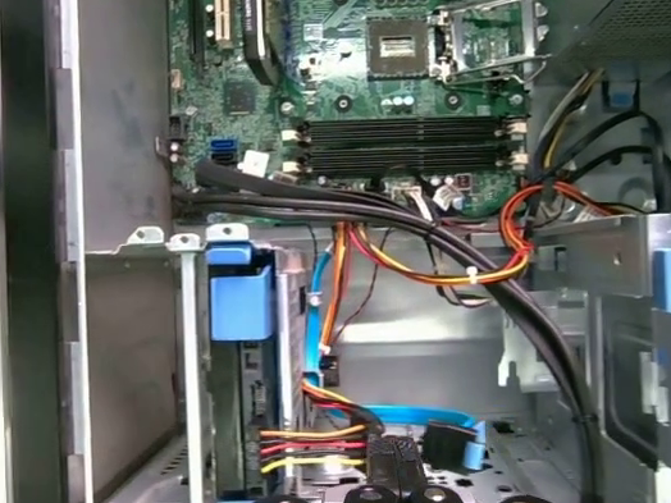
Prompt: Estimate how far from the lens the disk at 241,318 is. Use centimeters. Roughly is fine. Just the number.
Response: 21

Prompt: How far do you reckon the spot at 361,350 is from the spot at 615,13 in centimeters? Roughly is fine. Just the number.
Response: 25

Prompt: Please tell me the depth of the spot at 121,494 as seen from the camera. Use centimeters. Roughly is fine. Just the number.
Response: 23

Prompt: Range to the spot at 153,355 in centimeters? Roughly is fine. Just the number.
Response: 32

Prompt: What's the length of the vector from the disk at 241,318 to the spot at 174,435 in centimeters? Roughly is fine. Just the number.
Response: 18

